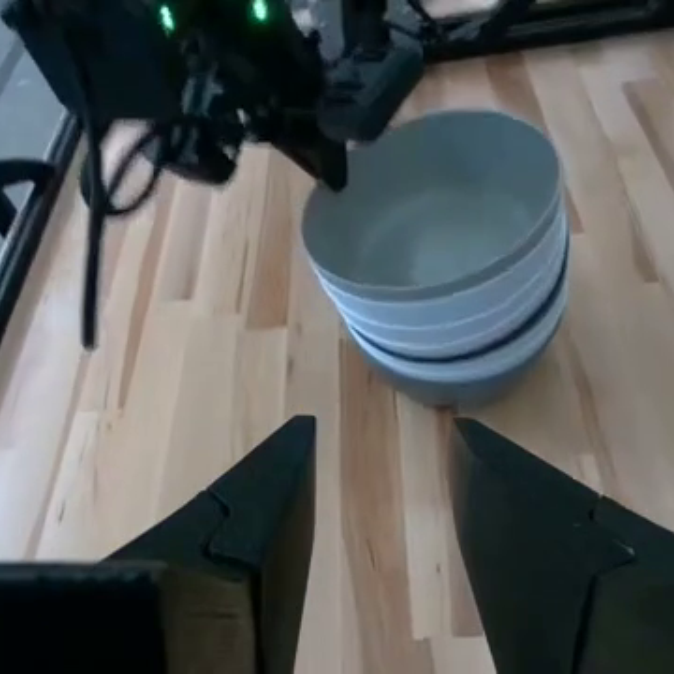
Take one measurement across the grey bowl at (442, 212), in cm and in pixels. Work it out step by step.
Actual size: about 15.9 cm
Edge pixels: (318, 265), (552, 148)
Size in pixels = sqrt((552 - 318)^2 + (265 - 148)^2) = 262 px
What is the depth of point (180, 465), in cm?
45.8
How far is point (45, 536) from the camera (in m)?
0.438
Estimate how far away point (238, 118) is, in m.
0.326
